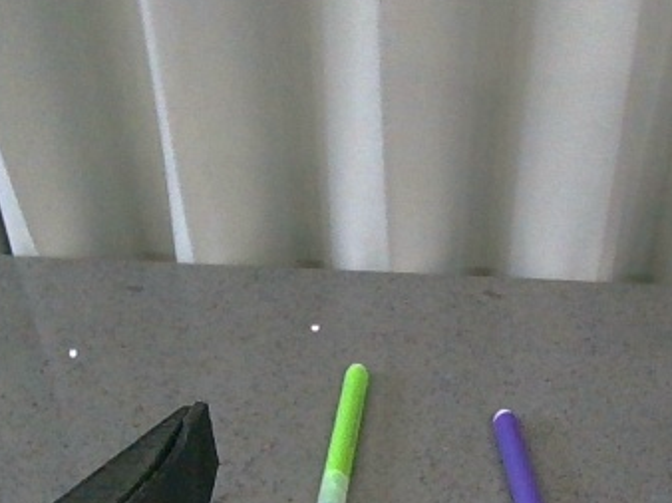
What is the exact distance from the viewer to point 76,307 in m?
0.632

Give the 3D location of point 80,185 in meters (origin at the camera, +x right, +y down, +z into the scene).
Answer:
(-0.204, -0.053, 0.681)

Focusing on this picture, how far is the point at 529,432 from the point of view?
48.9cm

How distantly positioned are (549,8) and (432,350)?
9.97 inches

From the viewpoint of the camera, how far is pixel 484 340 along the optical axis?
22.65 inches

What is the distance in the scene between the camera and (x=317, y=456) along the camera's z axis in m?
0.482

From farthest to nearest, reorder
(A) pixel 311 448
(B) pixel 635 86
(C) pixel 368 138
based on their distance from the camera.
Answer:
(C) pixel 368 138, (B) pixel 635 86, (A) pixel 311 448

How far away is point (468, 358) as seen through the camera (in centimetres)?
55.7

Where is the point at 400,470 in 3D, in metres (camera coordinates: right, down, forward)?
(0.039, 0.130, 0.467)

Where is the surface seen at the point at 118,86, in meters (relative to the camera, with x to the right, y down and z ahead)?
(-0.165, -0.126, 0.642)

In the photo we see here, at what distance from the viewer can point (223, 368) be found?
0.560 meters

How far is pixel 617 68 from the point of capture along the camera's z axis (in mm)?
533

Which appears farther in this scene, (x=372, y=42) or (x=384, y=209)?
(x=384, y=209)

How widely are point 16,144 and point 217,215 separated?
15.5 centimetres

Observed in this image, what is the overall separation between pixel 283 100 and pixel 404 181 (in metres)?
0.112

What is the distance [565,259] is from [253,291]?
0.252 meters

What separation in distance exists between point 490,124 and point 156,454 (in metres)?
0.544

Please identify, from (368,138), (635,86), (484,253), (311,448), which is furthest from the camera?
(484,253)

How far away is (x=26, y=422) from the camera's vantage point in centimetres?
52.1

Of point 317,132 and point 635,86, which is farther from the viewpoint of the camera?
point 317,132

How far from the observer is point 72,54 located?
0.624 metres

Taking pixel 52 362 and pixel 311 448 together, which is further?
pixel 52 362

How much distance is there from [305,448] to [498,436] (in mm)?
118
